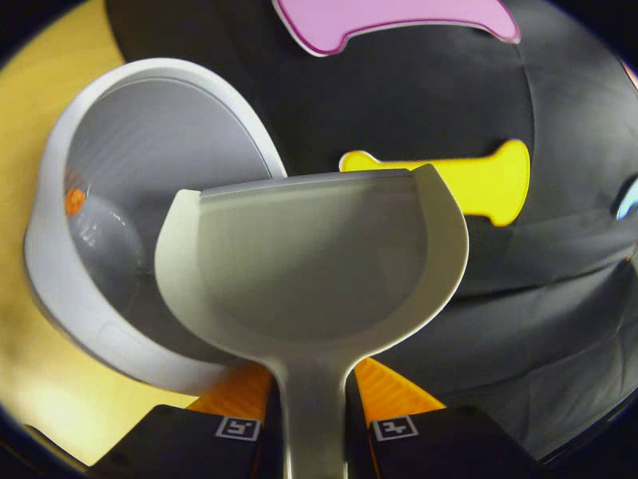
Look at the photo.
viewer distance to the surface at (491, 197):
0.32 m
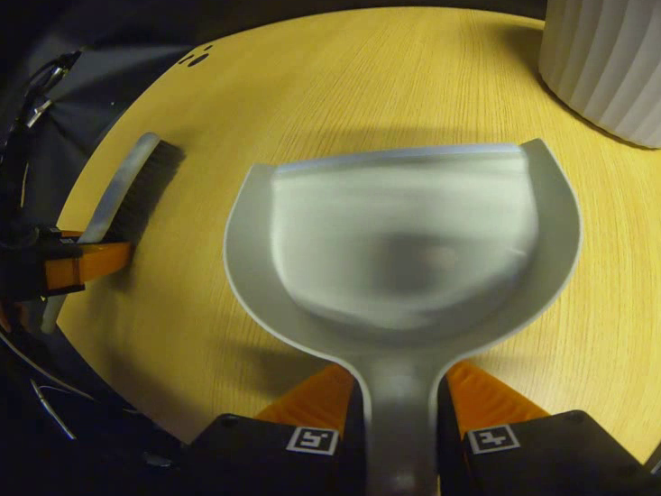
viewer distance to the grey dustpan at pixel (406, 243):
0.17 m
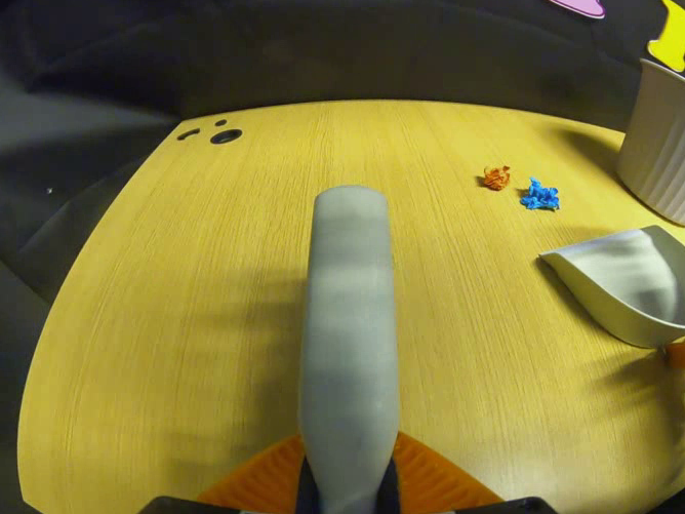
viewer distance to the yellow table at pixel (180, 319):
0.25 m
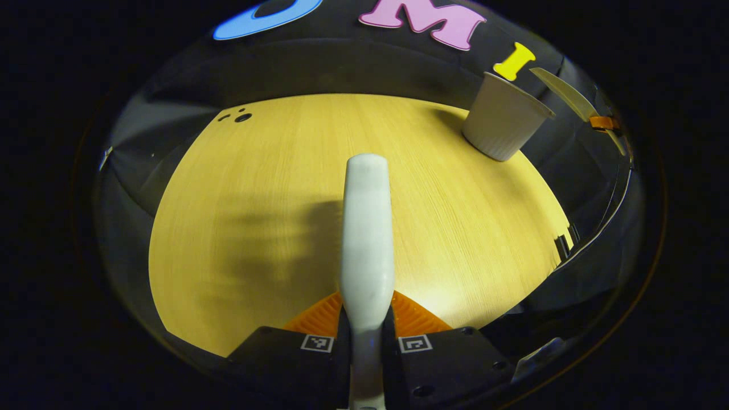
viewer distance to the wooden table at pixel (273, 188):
0.25 m
